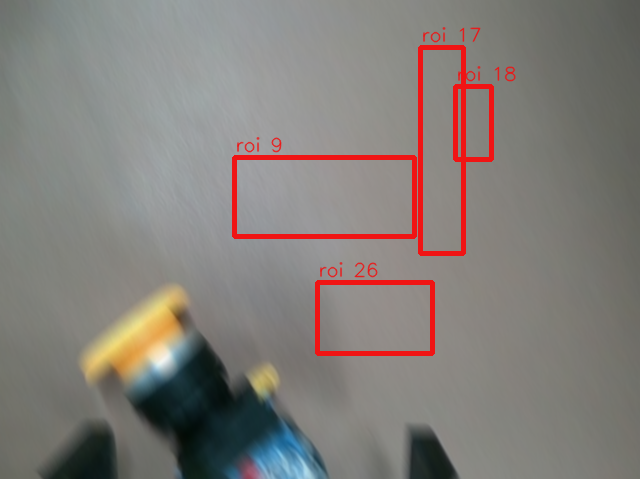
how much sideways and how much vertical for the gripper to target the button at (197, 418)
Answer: left by 0.7 in, up by 0.6 in
